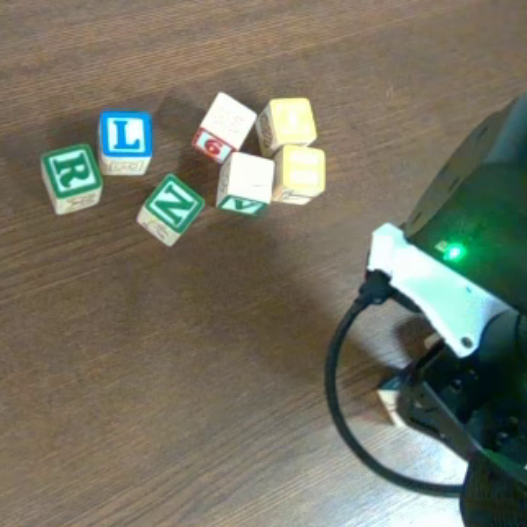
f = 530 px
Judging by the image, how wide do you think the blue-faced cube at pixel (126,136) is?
3.2cm
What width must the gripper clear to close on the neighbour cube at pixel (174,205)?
2.9cm
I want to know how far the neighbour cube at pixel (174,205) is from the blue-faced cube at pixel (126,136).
5.2cm
